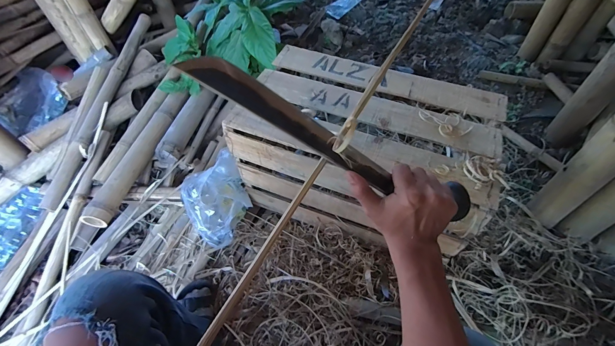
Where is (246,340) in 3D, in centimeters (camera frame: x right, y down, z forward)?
(-15.0, 41.1, 71.1)

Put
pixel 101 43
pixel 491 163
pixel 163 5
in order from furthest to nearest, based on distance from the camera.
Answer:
pixel 163 5
pixel 101 43
pixel 491 163

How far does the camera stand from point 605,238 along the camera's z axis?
2.511 ft

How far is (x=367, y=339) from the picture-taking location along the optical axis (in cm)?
67.8

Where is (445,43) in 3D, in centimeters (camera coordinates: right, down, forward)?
(68.0, -63.8, 142.9)

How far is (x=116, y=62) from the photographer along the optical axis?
1.101 m

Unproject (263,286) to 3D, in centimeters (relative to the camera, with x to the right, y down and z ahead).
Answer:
(-12.0, 31.1, 79.3)

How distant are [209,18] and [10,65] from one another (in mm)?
781

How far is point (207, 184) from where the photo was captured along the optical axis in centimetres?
88.6

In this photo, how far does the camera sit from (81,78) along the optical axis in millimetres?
1104

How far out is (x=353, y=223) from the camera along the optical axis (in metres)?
0.784

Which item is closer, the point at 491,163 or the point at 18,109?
the point at 491,163

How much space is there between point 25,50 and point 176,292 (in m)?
1.171

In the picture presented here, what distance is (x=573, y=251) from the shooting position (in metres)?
0.786

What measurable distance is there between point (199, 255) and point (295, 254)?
27.3cm

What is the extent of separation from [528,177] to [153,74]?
144.9 cm

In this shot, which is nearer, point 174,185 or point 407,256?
point 407,256

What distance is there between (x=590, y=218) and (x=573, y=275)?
157 millimetres

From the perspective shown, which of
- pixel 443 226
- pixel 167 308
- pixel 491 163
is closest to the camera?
pixel 443 226

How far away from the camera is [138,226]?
952 millimetres

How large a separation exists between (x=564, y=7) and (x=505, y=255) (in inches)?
43.78

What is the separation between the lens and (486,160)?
1.887ft

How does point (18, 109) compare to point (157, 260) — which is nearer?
point (157, 260)
